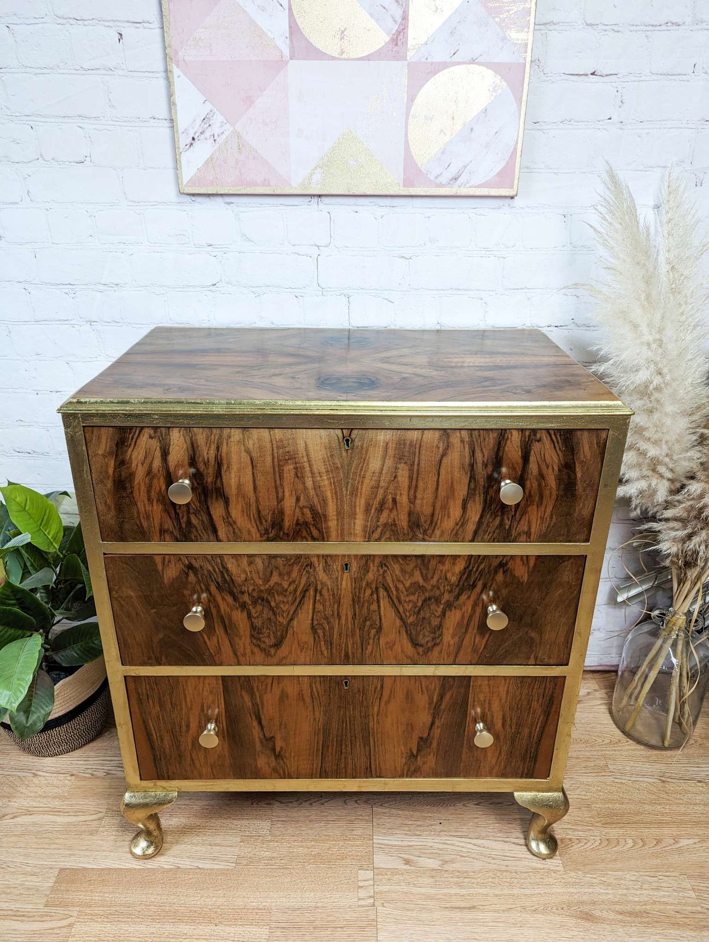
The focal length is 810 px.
The gold foot on leg near (542, 819) has a depth from the camera of 1.37 metres.
Measured from the camera, the walnut burr chest of drawers near (344, 558) is 1.18 metres away.
Measured point to point, the gold foot on leg near (542, 819) and the walnut burr chest of drawers near (344, 558) are 0.60 metres apart.
Seen from the camera, the wooden chest top near (343, 369) lies at a depth of 1.23 metres.
The image puts the gold edge trim near (348, 405) at a depth of 1.09 metres.
From the camera, the spot at pixel (361, 254) is more distant than the spot at pixel (91, 407) by 0.39 metres.
The spot at pixel (99, 200) has a depth from the camera of 1.43 metres.
